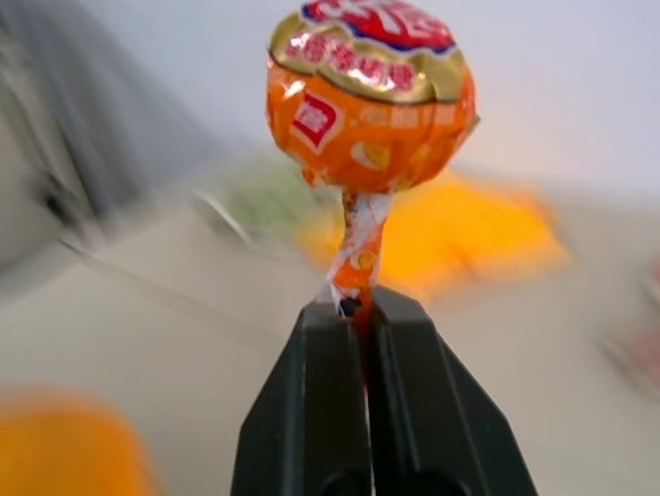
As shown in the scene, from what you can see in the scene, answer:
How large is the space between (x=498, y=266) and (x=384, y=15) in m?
0.40

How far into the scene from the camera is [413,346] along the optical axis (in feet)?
0.24

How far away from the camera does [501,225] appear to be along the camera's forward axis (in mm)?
495

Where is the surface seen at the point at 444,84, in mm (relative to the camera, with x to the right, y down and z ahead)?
(18, -26, 83)

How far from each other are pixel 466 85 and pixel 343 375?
0.05 m

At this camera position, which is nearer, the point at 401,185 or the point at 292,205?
the point at 401,185

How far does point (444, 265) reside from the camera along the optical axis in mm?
460

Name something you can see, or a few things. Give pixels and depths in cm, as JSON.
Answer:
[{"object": "orange lollipop", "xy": [369, 91], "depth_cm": 8.0}]

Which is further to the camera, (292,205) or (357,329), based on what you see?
(292,205)

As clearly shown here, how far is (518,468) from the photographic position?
6.0 cm

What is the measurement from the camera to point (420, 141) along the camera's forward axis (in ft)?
0.27

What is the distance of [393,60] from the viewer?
0.08 metres

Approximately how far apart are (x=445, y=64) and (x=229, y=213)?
1.810 ft

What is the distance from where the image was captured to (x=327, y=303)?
0.09m

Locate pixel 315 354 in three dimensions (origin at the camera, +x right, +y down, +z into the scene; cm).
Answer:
(-0.2, 1.5, 7.1)

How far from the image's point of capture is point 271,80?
3.55 inches

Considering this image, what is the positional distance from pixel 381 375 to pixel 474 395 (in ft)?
0.04
